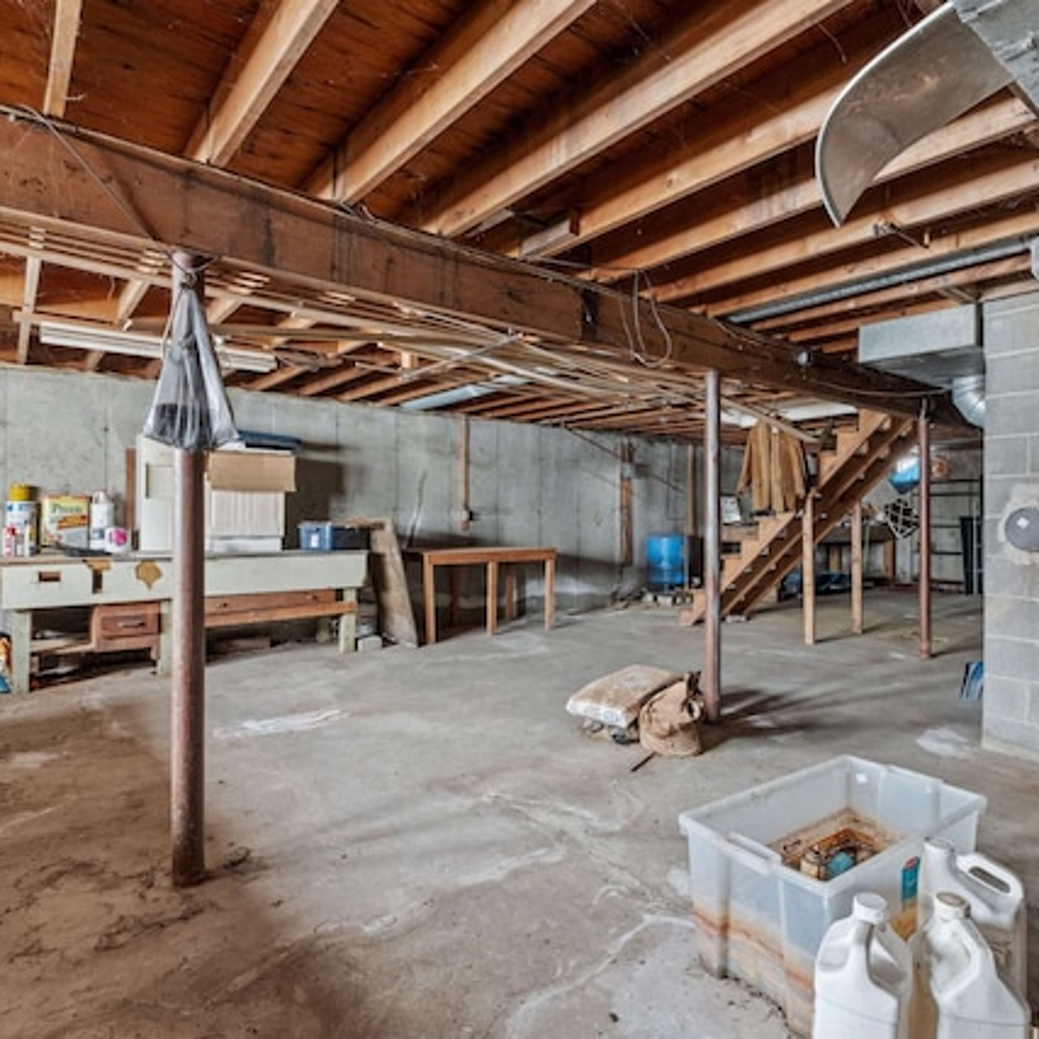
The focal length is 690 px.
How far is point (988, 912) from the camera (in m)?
1.18
